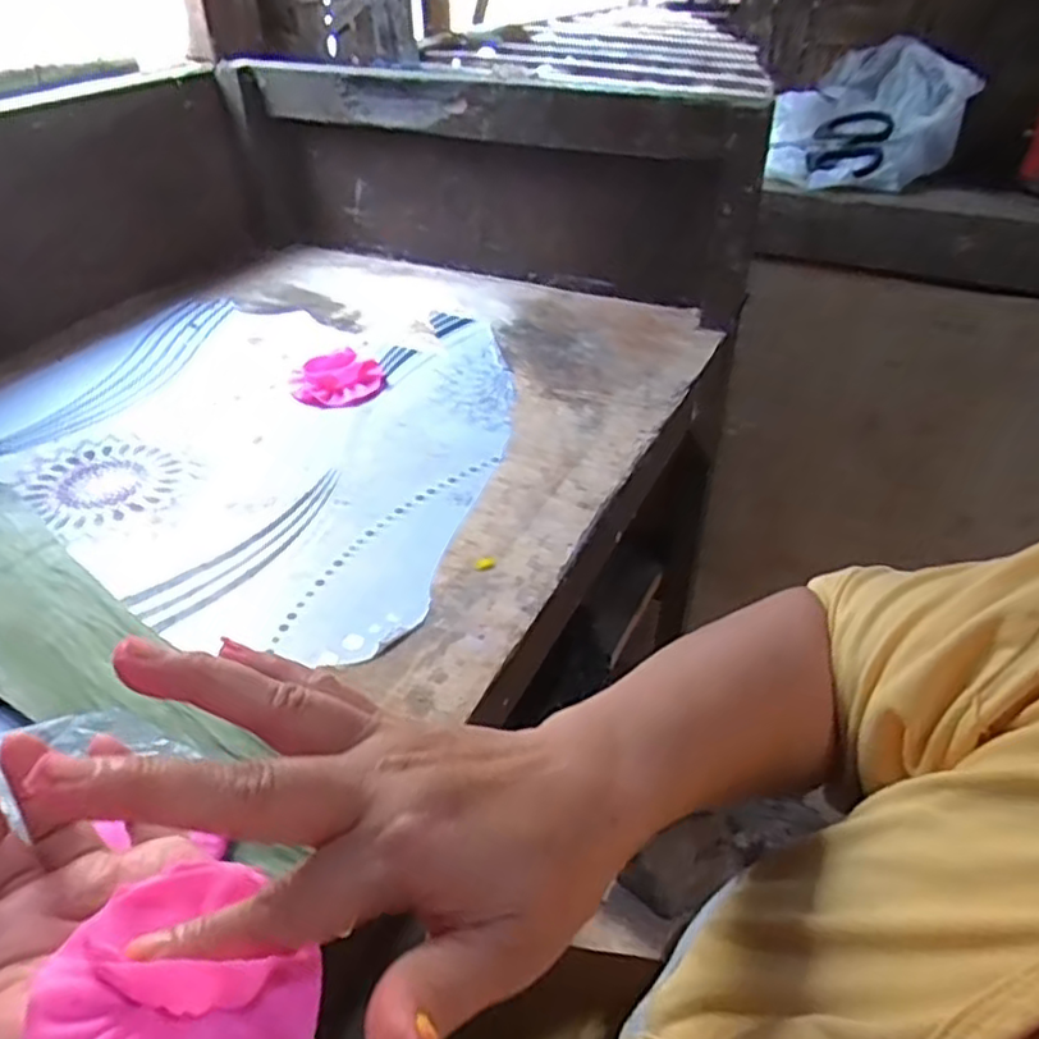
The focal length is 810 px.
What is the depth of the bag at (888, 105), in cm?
72.7
